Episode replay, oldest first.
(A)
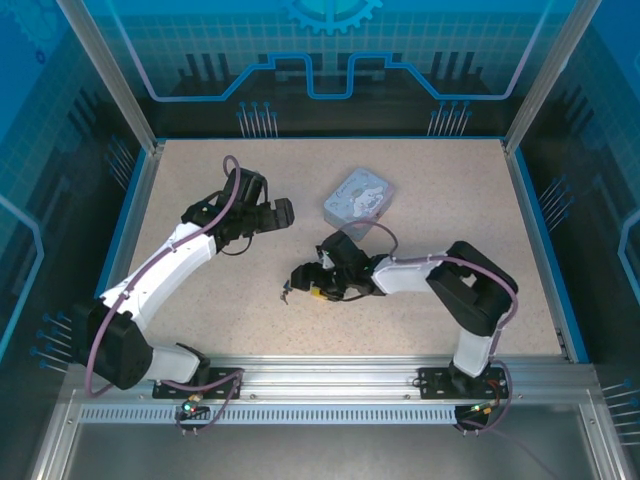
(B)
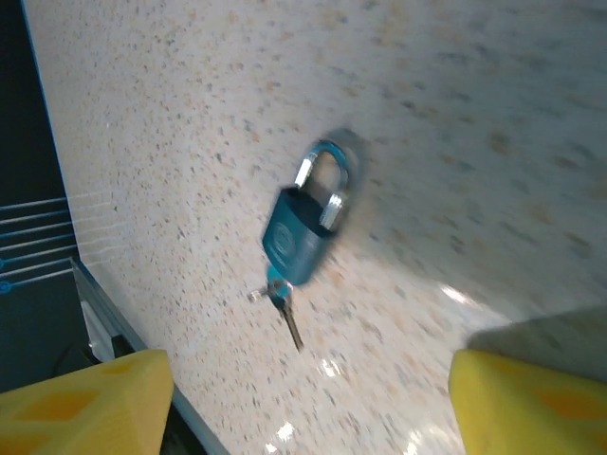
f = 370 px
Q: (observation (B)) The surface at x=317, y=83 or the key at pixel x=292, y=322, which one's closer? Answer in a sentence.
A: Measured from the camera, the closer of the key at pixel x=292, y=322 and the surface at x=317, y=83 is the surface at x=317, y=83.
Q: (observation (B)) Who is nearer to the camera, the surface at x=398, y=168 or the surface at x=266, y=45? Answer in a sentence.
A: Out of the surface at x=398, y=168 and the surface at x=266, y=45, closest to the camera is the surface at x=398, y=168.
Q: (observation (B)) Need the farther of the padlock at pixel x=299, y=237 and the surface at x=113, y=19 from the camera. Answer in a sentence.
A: For the padlock at pixel x=299, y=237 versus the surface at x=113, y=19, the deeper object is the surface at x=113, y=19.
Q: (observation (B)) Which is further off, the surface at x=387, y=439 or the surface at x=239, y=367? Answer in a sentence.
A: Of the surface at x=387, y=439 and the surface at x=239, y=367, the one farther from the camera is the surface at x=239, y=367.
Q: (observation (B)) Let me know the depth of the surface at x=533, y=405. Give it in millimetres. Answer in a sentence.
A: Relative to the camera, the surface at x=533, y=405 sits at a depth of 64mm.
